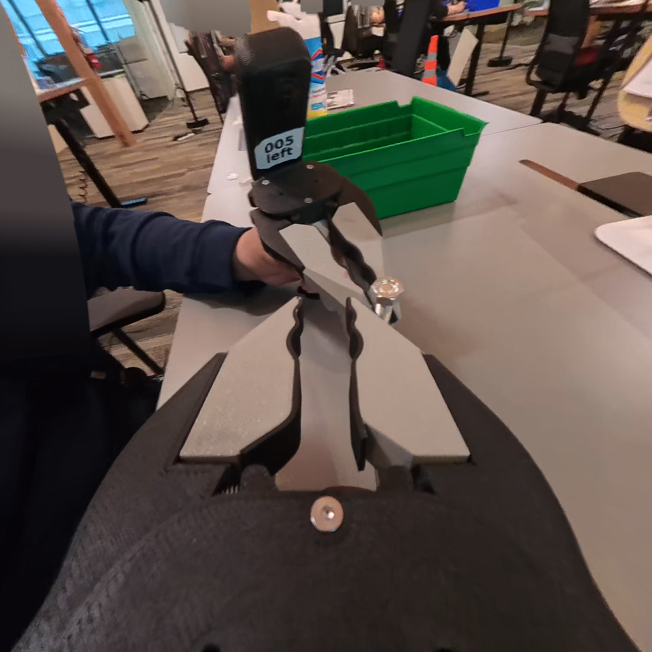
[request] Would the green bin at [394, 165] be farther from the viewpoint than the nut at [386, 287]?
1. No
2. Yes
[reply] 2. Yes
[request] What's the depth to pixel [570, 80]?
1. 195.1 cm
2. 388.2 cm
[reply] 1. 195.1 cm
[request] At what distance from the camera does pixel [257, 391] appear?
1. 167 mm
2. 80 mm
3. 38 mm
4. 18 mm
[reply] 2. 80 mm
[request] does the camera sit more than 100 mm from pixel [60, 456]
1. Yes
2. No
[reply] 1. Yes
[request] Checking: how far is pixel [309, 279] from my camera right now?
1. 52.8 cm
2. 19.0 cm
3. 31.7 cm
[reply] 2. 19.0 cm
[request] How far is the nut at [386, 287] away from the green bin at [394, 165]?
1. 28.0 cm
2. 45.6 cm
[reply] 1. 28.0 cm
